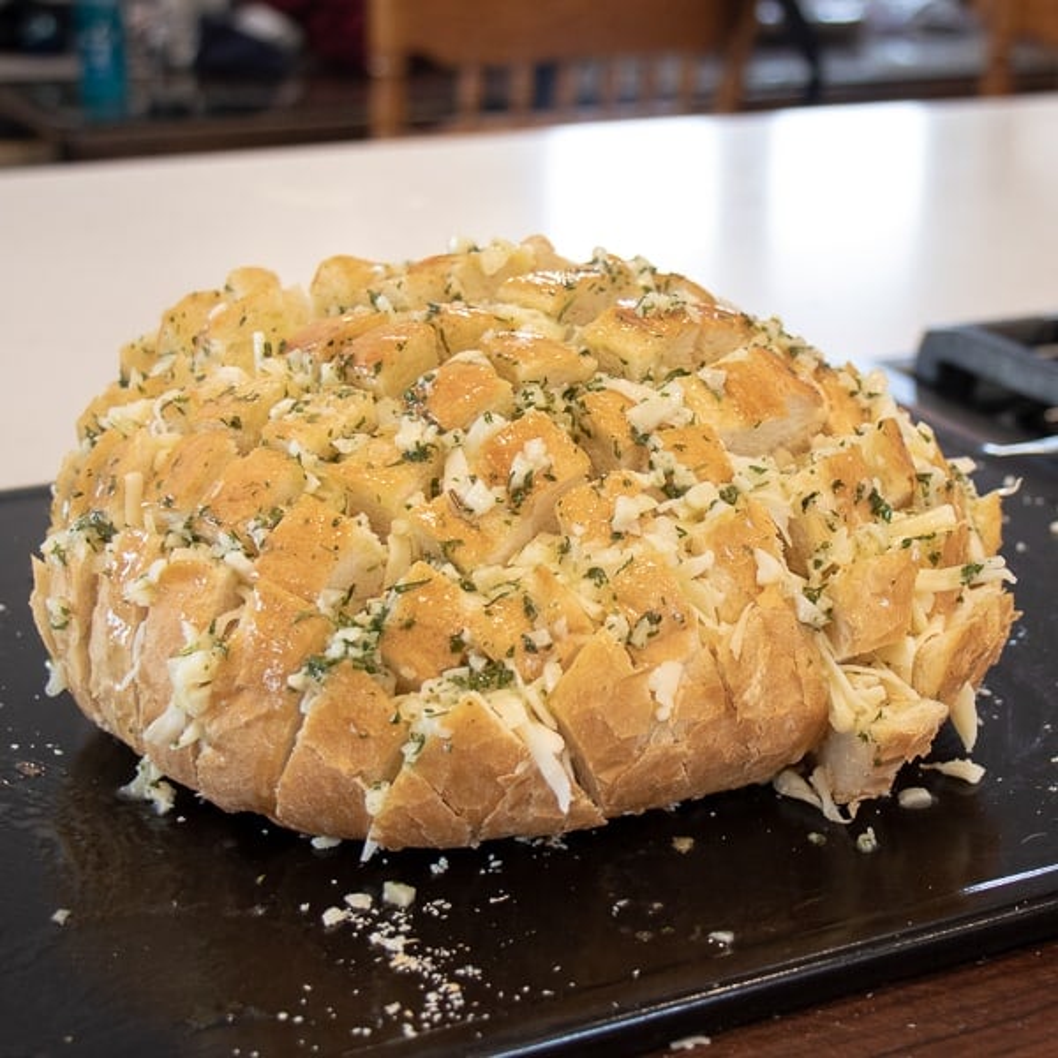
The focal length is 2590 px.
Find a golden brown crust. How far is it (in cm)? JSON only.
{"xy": [505, 549], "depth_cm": 62.9}
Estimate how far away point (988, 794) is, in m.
0.656
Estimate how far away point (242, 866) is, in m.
0.623
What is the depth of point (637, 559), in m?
0.622
